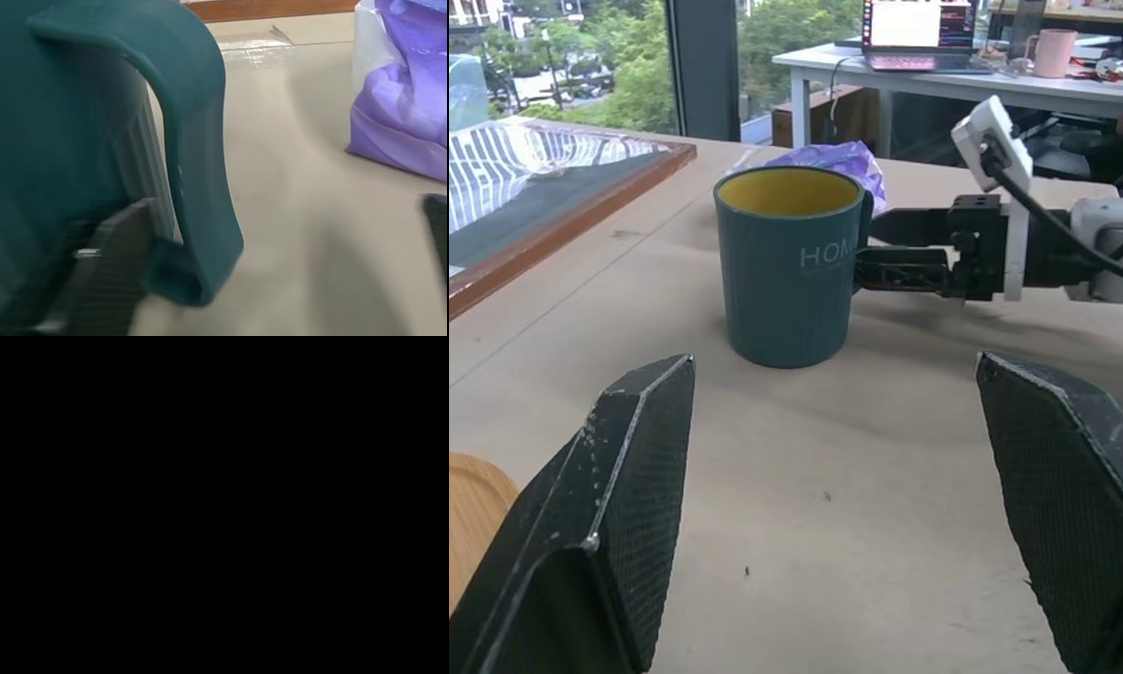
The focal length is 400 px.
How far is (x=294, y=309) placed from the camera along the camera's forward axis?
11.4 cm

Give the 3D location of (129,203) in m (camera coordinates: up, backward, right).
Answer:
(-0.008, -0.090, -0.021)

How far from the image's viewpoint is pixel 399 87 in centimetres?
14.3

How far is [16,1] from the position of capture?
65 mm

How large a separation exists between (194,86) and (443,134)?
0.10 meters

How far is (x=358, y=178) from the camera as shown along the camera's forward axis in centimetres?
15.7

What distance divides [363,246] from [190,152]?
0.250 feet

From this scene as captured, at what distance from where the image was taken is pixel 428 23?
14.6cm

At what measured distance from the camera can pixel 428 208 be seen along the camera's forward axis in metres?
0.09

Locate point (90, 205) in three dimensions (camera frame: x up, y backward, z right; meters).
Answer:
(-0.008, -0.086, -0.028)

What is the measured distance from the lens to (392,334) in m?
0.10

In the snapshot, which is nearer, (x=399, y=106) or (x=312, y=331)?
(x=312, y=331)

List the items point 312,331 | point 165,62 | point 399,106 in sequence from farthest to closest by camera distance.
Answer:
1. point 399,106
2. point 312,331
3. point 165,62

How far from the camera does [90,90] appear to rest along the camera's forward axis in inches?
3.08

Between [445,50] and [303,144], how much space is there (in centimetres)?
6.6

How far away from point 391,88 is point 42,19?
12.0 cm

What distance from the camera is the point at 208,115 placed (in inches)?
3.32

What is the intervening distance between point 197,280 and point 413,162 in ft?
0.30

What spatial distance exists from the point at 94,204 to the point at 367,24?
0.422ft

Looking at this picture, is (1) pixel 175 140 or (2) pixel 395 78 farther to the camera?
(2) pixel 395 78

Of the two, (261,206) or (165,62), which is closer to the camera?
(165,62)

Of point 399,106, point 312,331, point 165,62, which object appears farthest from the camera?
point 399,106

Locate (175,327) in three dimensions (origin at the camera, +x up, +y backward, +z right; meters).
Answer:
(-0.044, -0.112, -0.013)
